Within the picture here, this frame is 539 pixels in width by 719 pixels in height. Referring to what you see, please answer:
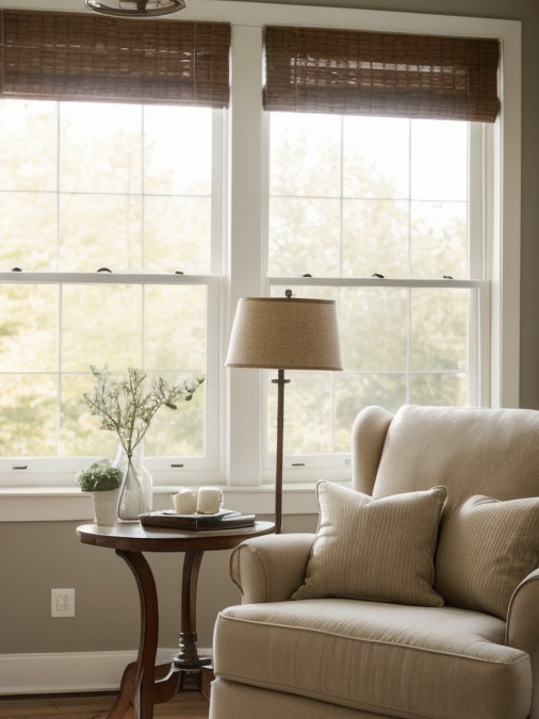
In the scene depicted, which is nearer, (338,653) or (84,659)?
(338,653)

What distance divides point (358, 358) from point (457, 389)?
430 mm

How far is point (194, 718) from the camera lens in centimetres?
352

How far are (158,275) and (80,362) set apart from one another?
44 cm

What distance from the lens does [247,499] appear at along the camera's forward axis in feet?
13.0

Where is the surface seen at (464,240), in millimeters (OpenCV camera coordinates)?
(786, -480, 4194)

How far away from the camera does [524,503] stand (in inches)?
111

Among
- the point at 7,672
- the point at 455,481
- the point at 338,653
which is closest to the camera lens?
the point at 338,653

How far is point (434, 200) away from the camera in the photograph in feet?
13.7

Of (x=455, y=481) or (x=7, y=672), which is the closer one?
(x=455, y=481)

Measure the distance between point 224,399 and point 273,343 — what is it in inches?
31.8

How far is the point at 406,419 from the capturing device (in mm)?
3358

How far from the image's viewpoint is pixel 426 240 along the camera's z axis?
164 inches

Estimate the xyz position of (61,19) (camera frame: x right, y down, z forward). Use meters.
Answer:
(-0.77, -1.25, 3.85)

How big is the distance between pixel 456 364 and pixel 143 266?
1300 millimetres

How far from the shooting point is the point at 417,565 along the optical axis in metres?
2.86

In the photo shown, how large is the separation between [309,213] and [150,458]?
3.70 feet

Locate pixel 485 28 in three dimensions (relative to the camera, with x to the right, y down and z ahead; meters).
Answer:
(0.85, -1.31, 4.13)

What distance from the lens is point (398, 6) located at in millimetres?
4085

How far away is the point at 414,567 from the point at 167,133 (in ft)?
6.51

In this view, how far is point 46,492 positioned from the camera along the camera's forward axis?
12.5ft

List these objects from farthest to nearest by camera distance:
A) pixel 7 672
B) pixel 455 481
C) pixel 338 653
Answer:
pixel 7 672, pixel 455 481, pixel 338 653

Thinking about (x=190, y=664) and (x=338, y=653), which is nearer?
(x=338, y=653)
